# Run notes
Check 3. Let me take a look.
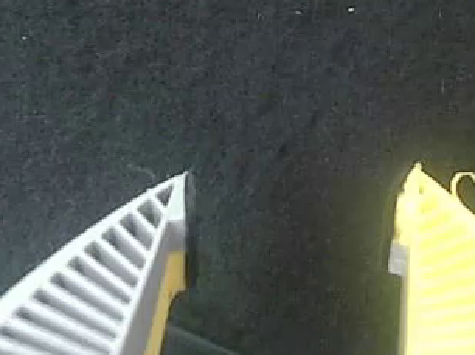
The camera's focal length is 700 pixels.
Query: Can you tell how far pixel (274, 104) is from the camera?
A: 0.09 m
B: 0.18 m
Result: B
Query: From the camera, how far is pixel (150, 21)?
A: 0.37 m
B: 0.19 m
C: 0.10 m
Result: B
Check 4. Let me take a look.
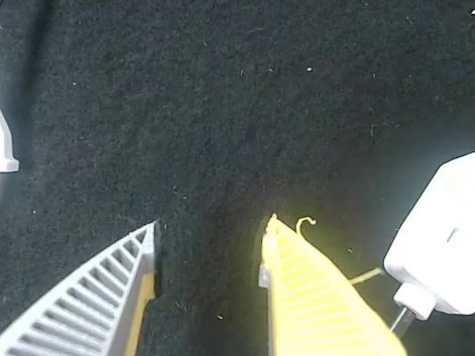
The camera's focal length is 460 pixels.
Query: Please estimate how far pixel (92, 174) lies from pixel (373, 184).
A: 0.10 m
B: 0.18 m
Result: A
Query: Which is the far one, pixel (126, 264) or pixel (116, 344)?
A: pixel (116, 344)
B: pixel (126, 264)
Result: B
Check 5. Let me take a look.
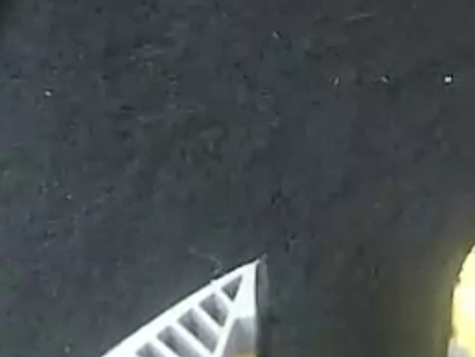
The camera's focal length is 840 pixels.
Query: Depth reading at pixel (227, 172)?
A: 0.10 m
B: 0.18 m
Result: B
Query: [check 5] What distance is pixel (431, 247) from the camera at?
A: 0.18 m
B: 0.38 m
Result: A
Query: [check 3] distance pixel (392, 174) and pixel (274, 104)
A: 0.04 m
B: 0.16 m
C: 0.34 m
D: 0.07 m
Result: A
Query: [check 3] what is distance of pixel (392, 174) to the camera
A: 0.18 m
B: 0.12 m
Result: A
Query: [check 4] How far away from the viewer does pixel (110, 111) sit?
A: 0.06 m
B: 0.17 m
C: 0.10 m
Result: B
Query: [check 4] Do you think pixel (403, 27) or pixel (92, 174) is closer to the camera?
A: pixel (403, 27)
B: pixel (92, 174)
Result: B
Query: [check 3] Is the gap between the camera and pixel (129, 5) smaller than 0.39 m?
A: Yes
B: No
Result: A
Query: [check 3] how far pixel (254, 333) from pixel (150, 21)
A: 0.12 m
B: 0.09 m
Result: B
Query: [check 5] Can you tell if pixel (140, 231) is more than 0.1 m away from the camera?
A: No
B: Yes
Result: B
